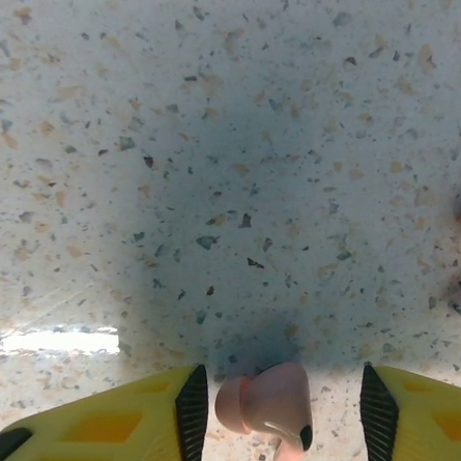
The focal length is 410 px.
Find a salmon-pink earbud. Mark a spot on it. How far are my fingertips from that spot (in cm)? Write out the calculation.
Where the fingertips would meet: at (284, 386), depth ≈ 9.3 cm
Salmon-pink earbud: at (264, 406), depth ≈ 9.0 cm
Ahead = object depth - fingertip depth = 9.0 - 9.3 = -0.3 cm
Right of the fingertips ≈ -0.4 cm
Down from the fingertips ≈ 0.3 cm
Straight-line distance = sqrt(ahead^2 + right^2 + down^2) = sqrt((-0.3)^2 + (-0.4)^2 + 0.3^2) = 0.6 cm
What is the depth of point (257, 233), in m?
0.091
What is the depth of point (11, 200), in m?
0.084
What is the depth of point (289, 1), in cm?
8.0
